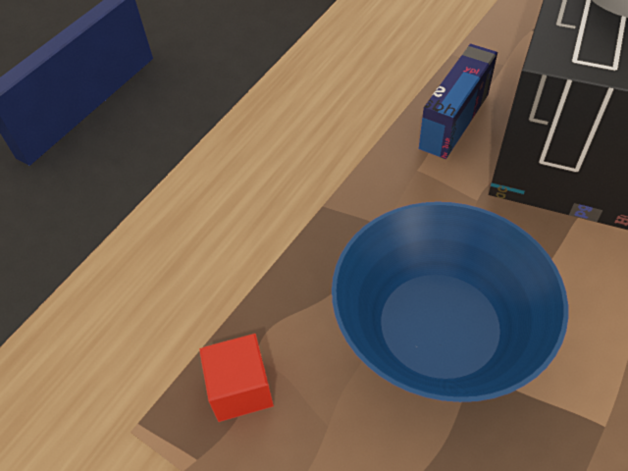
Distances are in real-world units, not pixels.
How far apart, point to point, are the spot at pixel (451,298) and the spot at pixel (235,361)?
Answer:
Approximately 3.7 inches
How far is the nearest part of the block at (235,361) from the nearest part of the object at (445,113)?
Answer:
Approximately 5.4 inches
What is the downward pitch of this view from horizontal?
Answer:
Approximately 53 degrees
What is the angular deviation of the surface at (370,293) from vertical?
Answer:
Approximately 37 degrees
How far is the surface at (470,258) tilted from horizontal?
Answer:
Approximately 53 degrees
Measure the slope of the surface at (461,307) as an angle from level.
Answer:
Approximately 0 degrees
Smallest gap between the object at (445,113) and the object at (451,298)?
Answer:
Approximately 2.2 inches
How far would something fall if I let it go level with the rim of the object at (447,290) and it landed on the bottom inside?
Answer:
Approximately 1.0 inches
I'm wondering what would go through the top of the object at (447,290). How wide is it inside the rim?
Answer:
Approximately 3.3 inches
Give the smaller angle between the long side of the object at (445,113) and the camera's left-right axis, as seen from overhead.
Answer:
Approximately 59 degrees
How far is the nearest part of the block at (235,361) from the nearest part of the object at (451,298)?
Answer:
Approximately 1.3 inches
